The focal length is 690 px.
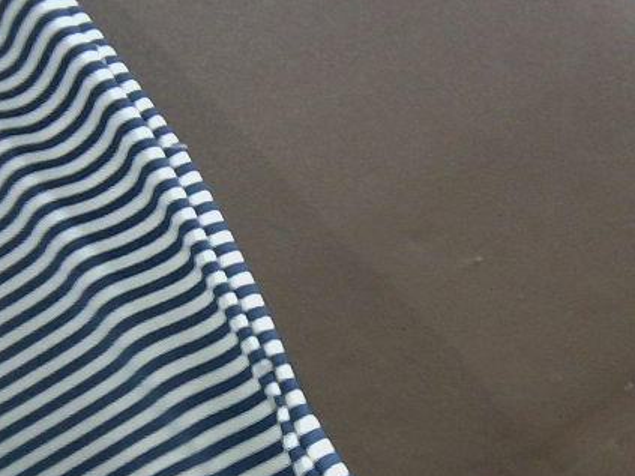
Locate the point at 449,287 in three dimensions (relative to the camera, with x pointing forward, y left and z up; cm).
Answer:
(19.3, -3.7, -1.4)

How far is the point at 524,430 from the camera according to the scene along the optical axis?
0.19 metres

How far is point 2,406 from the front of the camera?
18.4cm

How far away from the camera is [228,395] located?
0.587 ft

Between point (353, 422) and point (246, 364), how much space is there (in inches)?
1.35

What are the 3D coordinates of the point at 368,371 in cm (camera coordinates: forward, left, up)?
(19.0, -1.4, -3.7)

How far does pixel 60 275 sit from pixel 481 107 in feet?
0.41

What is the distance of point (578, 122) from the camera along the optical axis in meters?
0.20

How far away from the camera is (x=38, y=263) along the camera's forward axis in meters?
0.19

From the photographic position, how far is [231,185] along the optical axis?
199 mm

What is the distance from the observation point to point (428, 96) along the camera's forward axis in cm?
20.2

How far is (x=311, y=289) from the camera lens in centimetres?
19.4

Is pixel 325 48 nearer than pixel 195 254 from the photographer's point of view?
No

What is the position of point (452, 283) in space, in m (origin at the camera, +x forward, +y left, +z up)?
(0.193, -0.038, -0.013)

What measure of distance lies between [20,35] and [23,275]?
0.07 metres

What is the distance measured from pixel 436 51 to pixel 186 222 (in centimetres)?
8.7

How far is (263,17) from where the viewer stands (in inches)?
8.15

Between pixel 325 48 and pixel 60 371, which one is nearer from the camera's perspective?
pixel 60 371

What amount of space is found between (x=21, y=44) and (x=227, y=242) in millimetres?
81

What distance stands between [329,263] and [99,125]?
7.4cm
